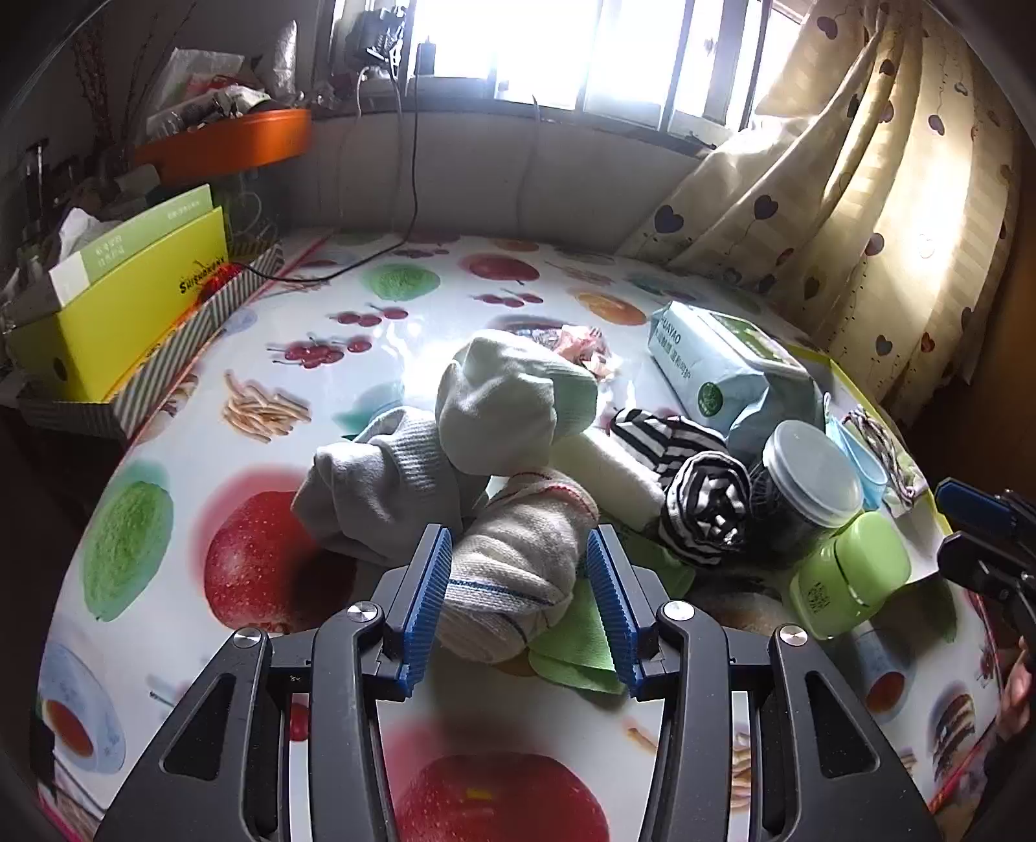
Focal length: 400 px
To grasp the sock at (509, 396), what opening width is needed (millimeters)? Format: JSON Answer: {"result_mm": 55}
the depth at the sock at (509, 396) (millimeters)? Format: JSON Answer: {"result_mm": 157}
